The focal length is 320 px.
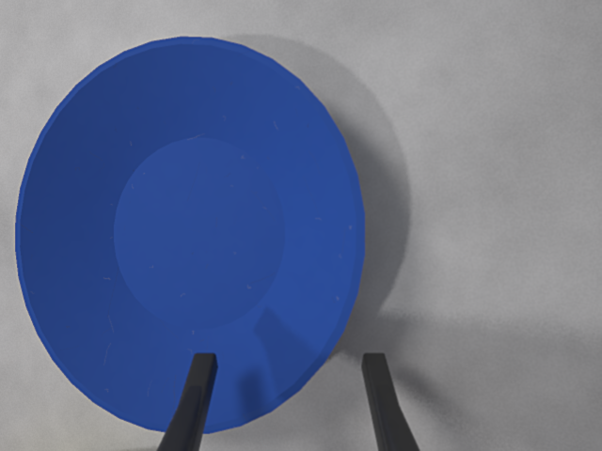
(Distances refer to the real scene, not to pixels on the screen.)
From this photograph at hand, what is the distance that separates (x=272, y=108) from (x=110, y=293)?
11.3 cm

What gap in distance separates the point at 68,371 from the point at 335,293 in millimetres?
118

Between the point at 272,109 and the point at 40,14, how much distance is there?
155 mm

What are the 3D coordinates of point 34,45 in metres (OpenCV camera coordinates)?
(-0.145, -0.098, 0.173)

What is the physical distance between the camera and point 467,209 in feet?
0.395

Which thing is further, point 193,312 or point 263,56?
point 193,312

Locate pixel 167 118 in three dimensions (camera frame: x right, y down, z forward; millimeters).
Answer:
(-59, -48, 142)

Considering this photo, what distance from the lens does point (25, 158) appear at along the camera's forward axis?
173mm

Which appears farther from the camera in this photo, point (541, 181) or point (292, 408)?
point (292, 408)

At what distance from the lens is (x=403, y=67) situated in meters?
0.127

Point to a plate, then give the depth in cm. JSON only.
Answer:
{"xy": [189, 231], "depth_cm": 14.4}

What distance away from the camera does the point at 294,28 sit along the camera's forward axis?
0.138 meters

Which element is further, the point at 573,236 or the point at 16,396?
the point at 16,396

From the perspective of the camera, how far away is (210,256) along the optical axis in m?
0.141

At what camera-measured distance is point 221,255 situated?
0.140 m

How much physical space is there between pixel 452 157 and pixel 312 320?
8.1cm

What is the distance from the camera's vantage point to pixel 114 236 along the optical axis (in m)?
0.154

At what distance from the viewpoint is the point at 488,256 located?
11.9 centimetres
